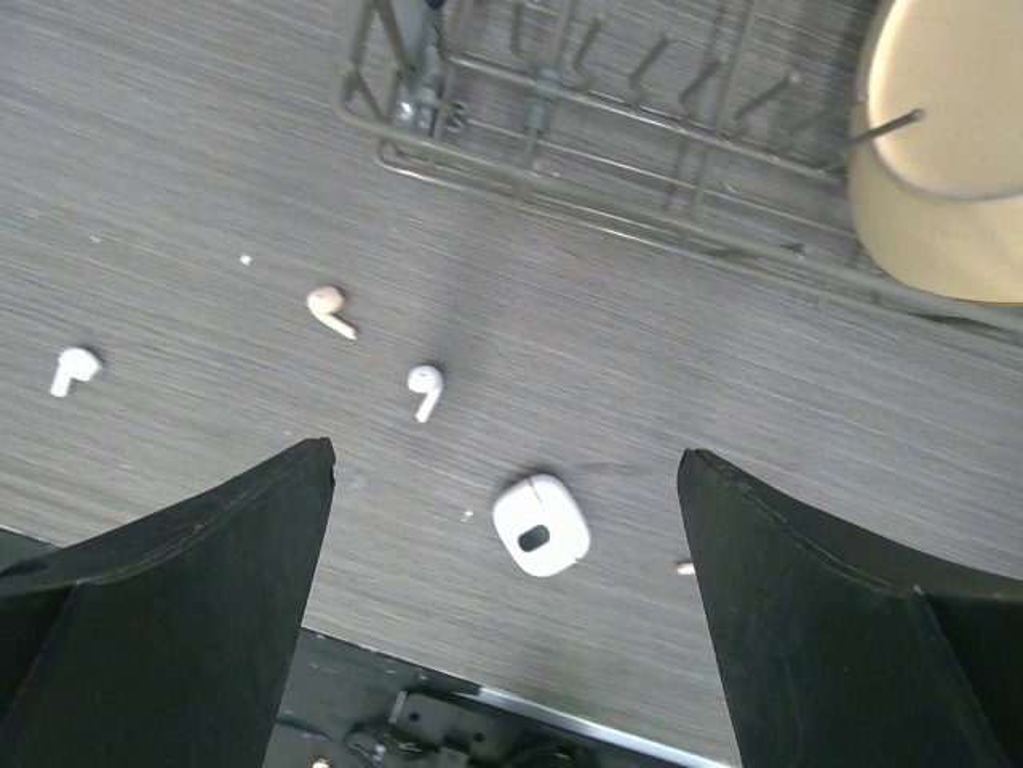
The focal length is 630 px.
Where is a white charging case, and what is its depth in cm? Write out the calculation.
Pixel: (537, 519)
Opposite edges: (515, 484), (567, 567)
Span in pixels = sqrt((567 - 515)^2 + (567 - 484)^2) = 98 px
Real span ≈ 5.3 cm
Depth = focal length * real span / span in pixels = 630 * 5.3 / 98 = 34.1 cm
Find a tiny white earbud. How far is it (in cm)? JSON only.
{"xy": [80, 364], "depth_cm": 33.2}
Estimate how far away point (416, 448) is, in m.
0.35
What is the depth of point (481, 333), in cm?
34.4
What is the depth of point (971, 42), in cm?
23.3
